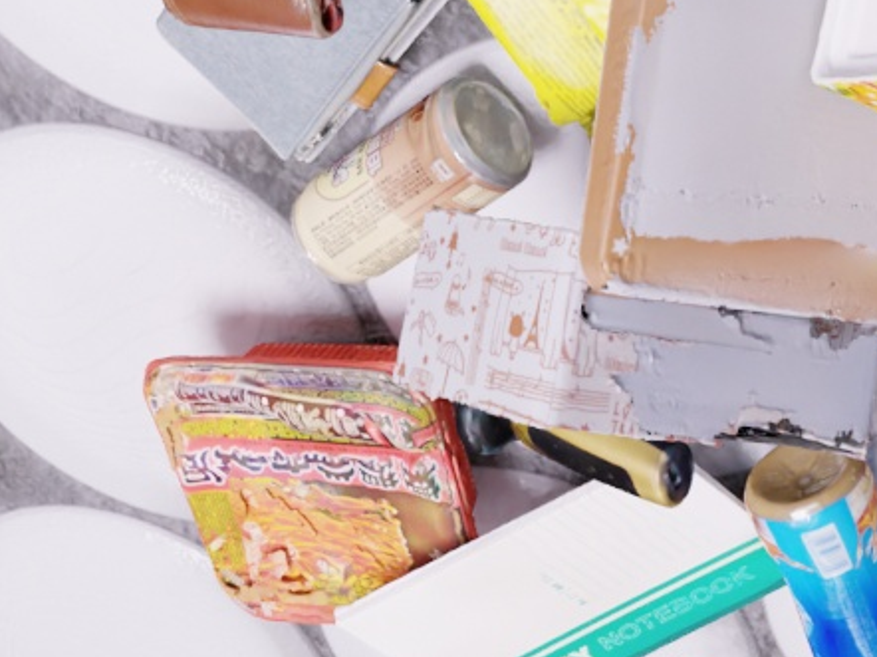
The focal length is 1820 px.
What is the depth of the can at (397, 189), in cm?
86.4
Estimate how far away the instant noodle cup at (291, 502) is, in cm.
97.1
